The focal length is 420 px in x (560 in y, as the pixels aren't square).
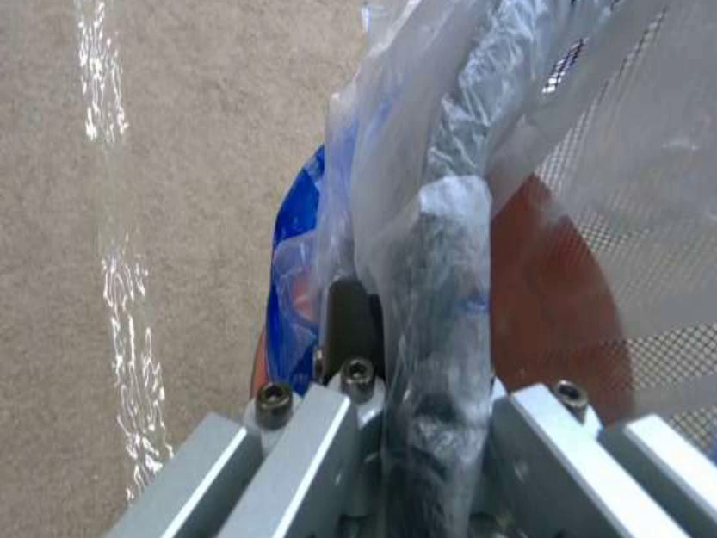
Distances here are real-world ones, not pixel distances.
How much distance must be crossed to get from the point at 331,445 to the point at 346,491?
15 millimetres

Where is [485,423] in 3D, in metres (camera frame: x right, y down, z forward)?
(0.027, 0.025, 0.090)

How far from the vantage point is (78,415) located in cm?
36.9

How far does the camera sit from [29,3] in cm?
45.3

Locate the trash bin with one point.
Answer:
(558,299)

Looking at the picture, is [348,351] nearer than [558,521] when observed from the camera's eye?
No

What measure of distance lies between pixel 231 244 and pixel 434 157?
40.2 centimetres

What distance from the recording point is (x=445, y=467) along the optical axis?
0.088m

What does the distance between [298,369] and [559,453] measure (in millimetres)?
102

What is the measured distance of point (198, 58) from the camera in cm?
51.0

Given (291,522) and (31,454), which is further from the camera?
(31,454)

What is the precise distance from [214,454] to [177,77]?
1.621 ft

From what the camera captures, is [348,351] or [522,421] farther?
[348,351]

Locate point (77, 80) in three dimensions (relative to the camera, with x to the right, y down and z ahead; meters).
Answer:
(-0.303, -0.152, 0.448)

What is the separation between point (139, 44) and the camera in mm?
487

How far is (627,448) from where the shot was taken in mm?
79

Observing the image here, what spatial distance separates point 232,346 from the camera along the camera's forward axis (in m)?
0.435

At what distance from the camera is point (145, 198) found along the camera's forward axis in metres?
0.442
